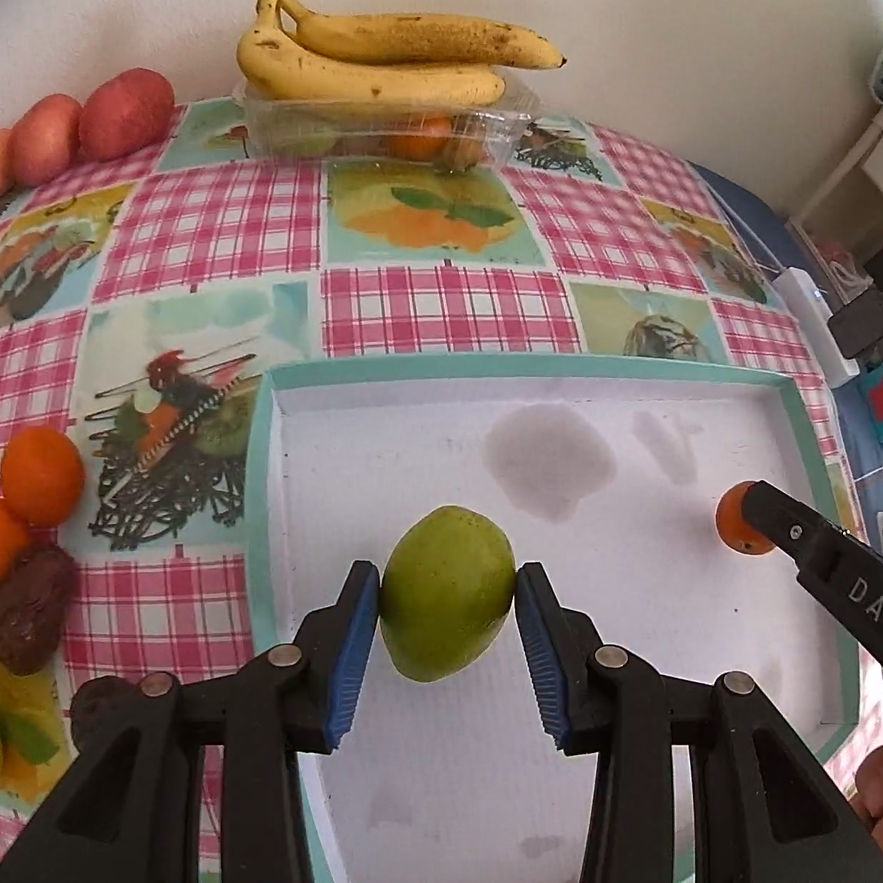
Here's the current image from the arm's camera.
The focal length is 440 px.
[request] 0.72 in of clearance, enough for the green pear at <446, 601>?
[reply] no
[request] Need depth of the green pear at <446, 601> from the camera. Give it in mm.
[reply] about 105 mm
